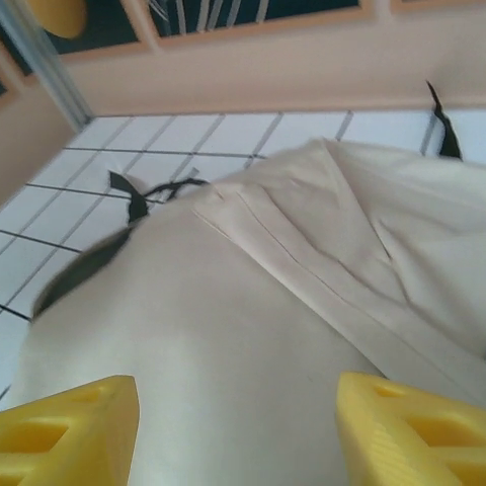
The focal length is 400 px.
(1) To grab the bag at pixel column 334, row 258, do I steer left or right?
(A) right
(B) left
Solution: A
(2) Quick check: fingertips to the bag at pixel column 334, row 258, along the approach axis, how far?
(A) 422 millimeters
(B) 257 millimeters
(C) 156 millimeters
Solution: C
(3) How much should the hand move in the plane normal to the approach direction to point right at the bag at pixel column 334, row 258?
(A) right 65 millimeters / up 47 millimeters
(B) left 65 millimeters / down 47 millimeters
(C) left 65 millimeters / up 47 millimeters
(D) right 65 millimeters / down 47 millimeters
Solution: D
